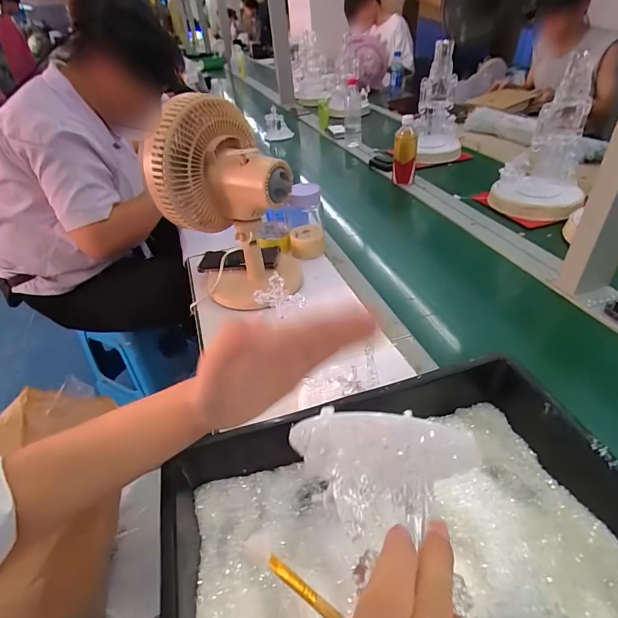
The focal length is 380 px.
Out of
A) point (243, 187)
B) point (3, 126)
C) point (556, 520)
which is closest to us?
point (556, 520)

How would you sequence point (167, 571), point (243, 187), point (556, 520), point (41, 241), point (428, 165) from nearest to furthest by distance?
point (167, 571) < point (556, 520) < point (243, 187) < point (41, 241) < point (428, 165)

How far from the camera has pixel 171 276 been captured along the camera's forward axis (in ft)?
3.297

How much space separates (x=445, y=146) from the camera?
1.327 meters

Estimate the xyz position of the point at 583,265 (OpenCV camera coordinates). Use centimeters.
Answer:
(47.4, -7.4, 66.3)

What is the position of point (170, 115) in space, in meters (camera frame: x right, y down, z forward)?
(-0.213, -0.297, 0.590)

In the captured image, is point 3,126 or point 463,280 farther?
point 463,280

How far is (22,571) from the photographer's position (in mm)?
629

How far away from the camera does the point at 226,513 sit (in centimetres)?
41.8

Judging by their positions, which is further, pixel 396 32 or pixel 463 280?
pixel 396 32

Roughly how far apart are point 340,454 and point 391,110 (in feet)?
6.920

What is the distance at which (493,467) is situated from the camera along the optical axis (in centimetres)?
43.6

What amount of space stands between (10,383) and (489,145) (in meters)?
2.479

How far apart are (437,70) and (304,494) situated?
124.9 centimetres

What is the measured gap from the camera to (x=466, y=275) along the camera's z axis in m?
1.375

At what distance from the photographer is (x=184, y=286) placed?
39.62 inches

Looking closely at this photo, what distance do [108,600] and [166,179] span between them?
88.2cm

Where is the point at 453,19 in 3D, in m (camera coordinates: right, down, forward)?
(0.780, -1.561, 2.072)

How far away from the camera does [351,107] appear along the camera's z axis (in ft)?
5.368

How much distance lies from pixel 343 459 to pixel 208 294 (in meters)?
0.564

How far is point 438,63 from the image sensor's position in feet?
3.776

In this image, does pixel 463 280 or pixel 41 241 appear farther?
pixel 463 280

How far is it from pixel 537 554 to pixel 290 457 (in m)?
0.263
